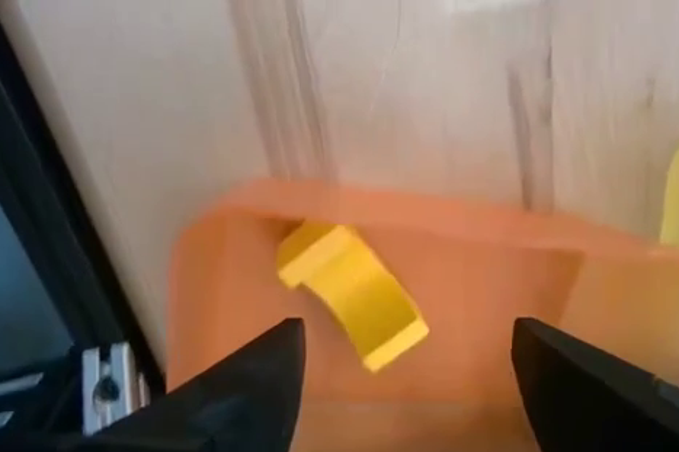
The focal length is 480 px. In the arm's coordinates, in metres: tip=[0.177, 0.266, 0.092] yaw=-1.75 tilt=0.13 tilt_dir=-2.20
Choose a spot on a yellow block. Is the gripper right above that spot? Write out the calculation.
Yellow block: pixel (349, 295)
Where the gripper would land: (373, 223)
Gap right in the image ≈ -0.010 m
Gap up in the image ≈ -0.027 m
Image right, in the arm's axes = (cos(yaw), sin(yaw)) = (cos(-1.75), sin(-1.75)) = (-0.178, -0.984)
Image up, in the arm's axes = (-sin(yaw), cos(yaw)) = (0.984, -0.178)
Move = gap right * image right + gap up * image up = -0.010 * (-0.178, -0.984) + (-0.027) * (0.984, -0.178) = (-0.025, 0.015) m
Goal = tip + move = (0.177, 0.266) + (-0.025, 0.015) = (0.152, 0.281) m
Distance to move = sqrt((-0.025)^2 + 0.015^2) = 0.029 m
Lined up (within 0.02 m)? 0.029 >= 0.02, so no
